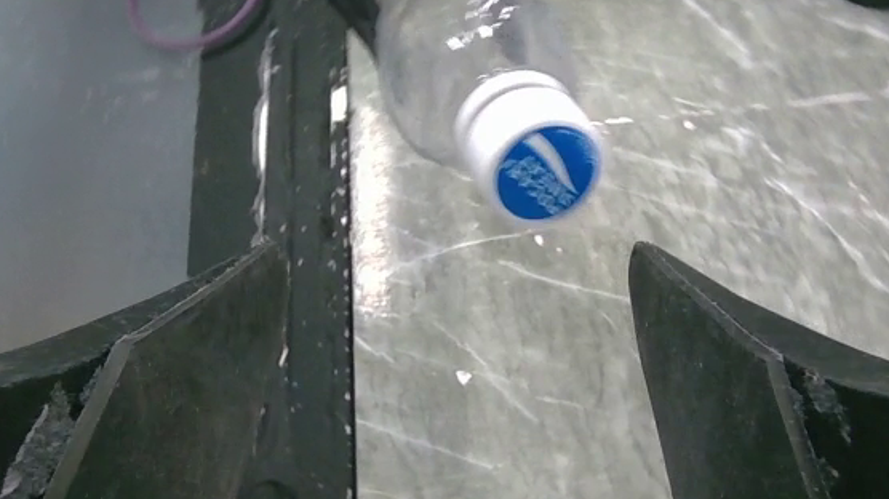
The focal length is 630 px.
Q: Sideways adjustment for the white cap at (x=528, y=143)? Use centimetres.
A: It's 1.6 centimetres to the right.
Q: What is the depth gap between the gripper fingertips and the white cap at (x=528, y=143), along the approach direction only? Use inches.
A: Roughly 0.5 inches.
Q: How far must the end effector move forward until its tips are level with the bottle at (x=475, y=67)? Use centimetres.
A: About 4.7 centimetres, forward only.
